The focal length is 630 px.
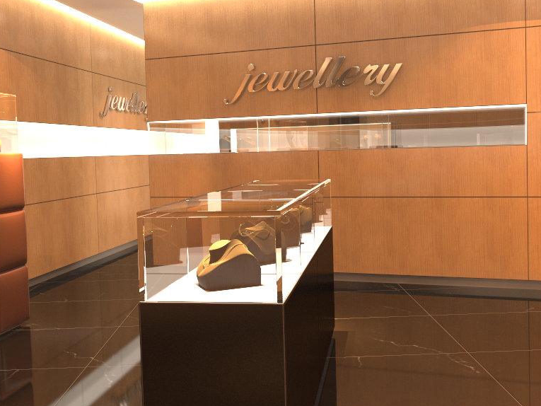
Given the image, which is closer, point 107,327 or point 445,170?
point 107,327

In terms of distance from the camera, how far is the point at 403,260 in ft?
21.8

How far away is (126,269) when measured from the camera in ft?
26.4

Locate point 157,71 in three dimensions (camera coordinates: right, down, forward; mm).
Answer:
(-1356, -1582, 7489)

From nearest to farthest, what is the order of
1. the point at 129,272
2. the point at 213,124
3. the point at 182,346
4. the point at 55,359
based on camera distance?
the point at 182,346
the point at 55,359
the point at 213,124
the point at 129,272

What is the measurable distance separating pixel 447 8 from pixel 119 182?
5.42m

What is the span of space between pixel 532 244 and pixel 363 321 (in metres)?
2.08

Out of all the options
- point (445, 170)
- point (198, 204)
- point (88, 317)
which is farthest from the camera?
point (445, 170)

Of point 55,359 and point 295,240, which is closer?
point 295,240

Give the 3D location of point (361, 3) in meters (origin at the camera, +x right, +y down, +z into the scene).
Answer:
(0.97, -2.12, 6.55)

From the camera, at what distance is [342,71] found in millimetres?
6693

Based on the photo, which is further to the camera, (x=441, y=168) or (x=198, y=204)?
(x=441, y=168)

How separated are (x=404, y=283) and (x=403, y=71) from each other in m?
2.25

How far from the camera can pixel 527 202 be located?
20.2 ft

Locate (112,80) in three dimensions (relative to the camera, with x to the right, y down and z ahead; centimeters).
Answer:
(-233, -181, 920)

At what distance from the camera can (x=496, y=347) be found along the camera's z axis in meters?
4.53

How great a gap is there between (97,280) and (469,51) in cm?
485

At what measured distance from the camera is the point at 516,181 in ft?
20.3

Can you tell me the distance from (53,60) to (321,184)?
4.77 m

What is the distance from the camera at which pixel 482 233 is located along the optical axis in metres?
6.34

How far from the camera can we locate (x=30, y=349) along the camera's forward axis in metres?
4.87

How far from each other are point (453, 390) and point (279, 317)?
5.83 ft

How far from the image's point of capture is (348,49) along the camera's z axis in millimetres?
6649
